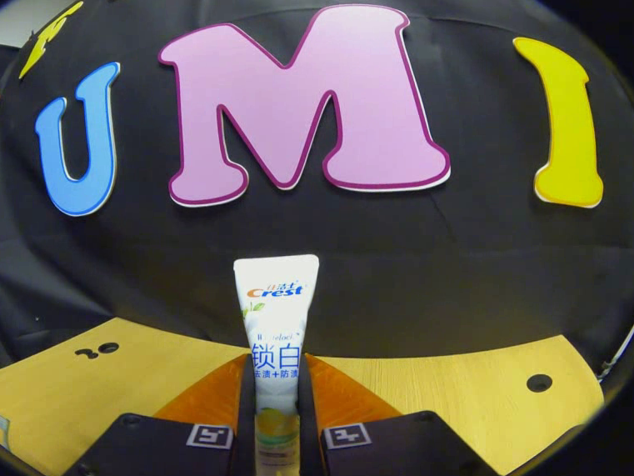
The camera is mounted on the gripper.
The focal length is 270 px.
(1) Which has the lower depth value, the point at (x=202, y=327) or the point at (x=255, y=152)?
Solution: the point at (x=255, y=152)
(2) Depth check: which is nearer the camera, the point at (x=254, y=220) or the point at (x=263, y=137)?
Solution: the point at (x=263, y=137)
(3) Depth reading at the point at (x=356, y=260)? In mm, please. Write numbers in words.
Solution: three hundred fifty-two millimetres
(4) What's the distance to the point at (x=293, y=156) from the camera position? In mm, please. Write numbers in words.
Solution: three hundred three millimetres
(5) depth of the point at (x=162, y=72)
In mm, please. Write numbers in words.
Solution: two hundred seventy-five millimetres
(6) Roughly how far is the point at (x=263, y=137) from the point at (x=293, y=156) in the actual scene? In mm, please. Write numbers in words.
Solution: forty-six millimetres
